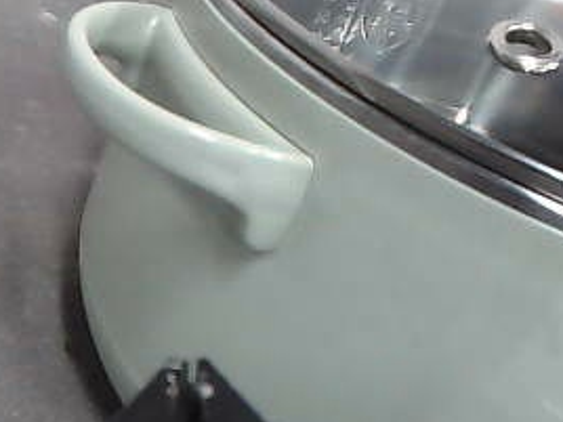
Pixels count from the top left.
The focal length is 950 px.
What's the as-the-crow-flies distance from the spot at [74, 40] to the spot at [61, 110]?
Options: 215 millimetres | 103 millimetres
215 millimetres
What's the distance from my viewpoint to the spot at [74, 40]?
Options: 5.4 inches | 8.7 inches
8.7 inches
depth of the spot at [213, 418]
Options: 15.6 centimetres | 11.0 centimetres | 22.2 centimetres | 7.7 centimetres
11.0 centimetres
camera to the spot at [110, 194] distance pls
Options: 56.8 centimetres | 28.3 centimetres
28.3 centimetres
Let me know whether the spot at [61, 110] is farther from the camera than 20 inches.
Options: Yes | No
No
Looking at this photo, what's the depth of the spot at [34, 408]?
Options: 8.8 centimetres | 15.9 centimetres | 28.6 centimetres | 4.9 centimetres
28.6 centimetres
